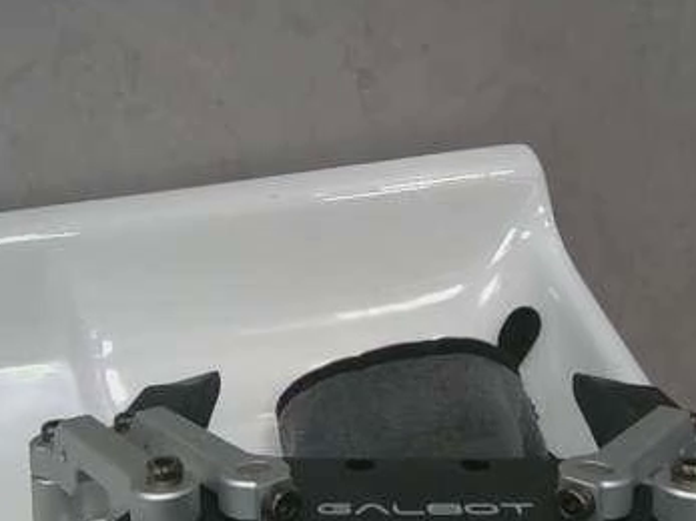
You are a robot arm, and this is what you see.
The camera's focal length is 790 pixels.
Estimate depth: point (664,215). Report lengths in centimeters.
44.1

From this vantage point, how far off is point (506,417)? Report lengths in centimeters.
26.9

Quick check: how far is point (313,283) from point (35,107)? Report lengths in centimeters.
14.1

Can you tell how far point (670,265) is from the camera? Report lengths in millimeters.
465

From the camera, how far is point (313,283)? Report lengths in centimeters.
35.1

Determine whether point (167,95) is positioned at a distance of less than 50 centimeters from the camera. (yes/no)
Yes.

